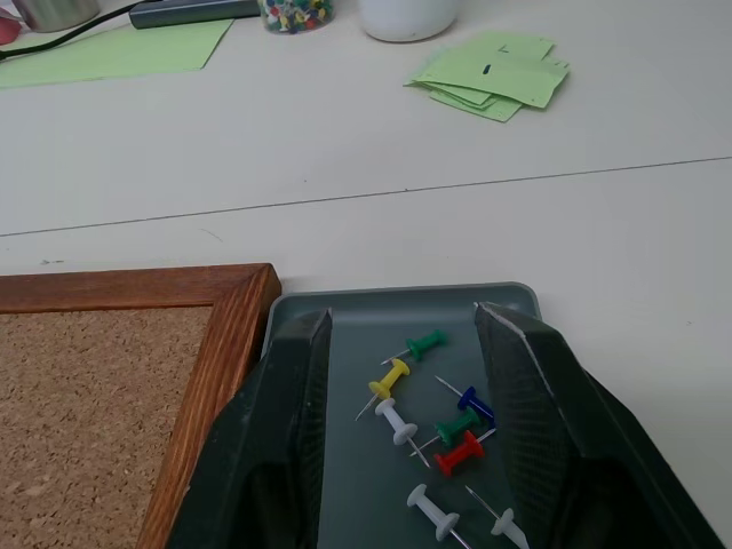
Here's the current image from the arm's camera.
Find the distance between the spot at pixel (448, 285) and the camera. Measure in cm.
~16.9 centimeters
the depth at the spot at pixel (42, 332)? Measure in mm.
~172 millimeters
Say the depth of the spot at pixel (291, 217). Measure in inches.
~8.6 inches
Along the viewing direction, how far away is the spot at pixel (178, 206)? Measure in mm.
~234 millimeters
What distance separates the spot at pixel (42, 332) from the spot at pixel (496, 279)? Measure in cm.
~18.0 centimeters
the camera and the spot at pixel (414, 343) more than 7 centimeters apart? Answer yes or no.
yes
